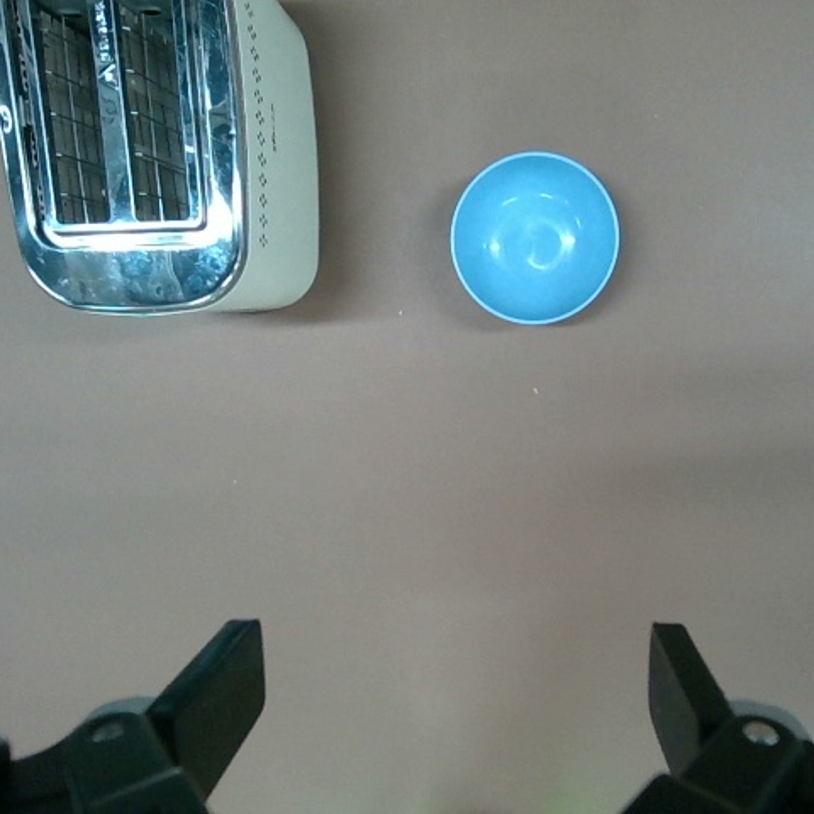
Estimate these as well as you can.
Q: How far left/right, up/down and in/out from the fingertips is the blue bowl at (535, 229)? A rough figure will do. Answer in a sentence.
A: Shift 4 cm right, 18 cm up and 41 cm forward.
